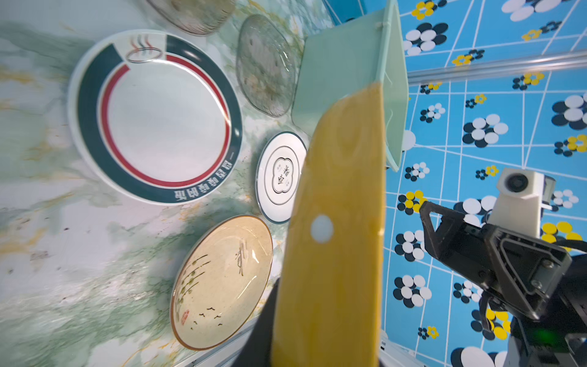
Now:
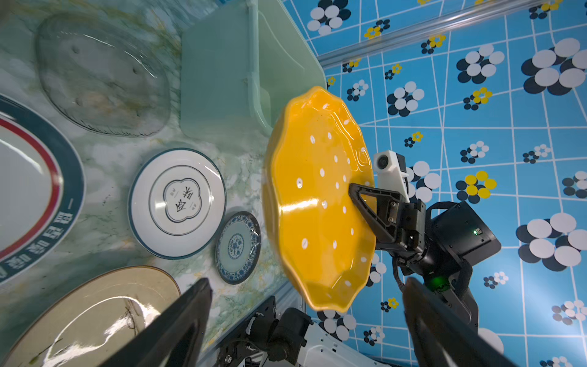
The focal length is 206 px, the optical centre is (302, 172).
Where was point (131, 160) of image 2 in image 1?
[261, 133]
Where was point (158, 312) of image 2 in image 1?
[257, 260]
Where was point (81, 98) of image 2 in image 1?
[247, 78]
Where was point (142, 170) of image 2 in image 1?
[269, 143]
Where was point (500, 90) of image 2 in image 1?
out of view
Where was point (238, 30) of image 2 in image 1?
[371, 43]
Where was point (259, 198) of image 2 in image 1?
hidden
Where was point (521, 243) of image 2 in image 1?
out of view
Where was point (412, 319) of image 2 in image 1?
on the gripper
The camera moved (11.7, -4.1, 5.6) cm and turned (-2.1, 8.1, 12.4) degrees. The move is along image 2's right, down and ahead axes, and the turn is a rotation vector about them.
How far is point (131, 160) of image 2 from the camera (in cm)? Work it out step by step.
In image 1: (261, 133)
Lens distortion: small
Without the rotation = (261, 133) rotated by (2.1, -8.1, -12.4) degrees = (221, 137)
Disparity in x = 221 - 131 = 90 px
Pixels from centre = 221 - 302 = -81 px
Depth = (focal length · move right - pixels from centre · move ahead) / disparity = (206 · 11.7 - (-81) · 5.6) / 90 = (2410.2 - (-453.6)) / 90 = 2863.8 / 90 = 31.8 cm
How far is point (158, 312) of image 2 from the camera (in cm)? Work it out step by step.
In image 1: (257, 260)
Lens distortion: small, but non-square pixels can throw off triangulation
Depth ≈ 31.9 cm
